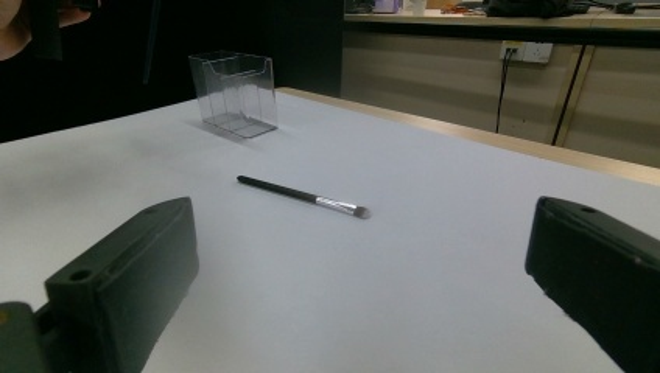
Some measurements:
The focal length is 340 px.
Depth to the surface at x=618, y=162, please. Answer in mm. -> Approximately 423 mm
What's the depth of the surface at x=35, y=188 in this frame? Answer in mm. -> Approximately 372 mm
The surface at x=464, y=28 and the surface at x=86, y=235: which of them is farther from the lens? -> The surface at x=464, y=28
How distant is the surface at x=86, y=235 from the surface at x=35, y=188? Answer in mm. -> Approximately 143 mm
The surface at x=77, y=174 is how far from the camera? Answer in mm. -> Approximately 398 mm
